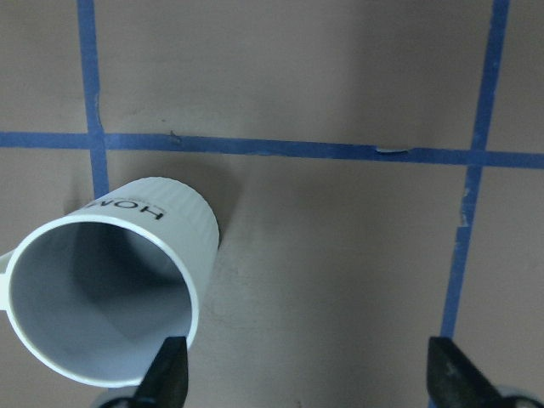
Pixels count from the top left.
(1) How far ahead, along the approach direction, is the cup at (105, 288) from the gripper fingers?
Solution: 8.0 cm
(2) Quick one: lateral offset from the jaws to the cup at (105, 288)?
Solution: left: 11.6 cm
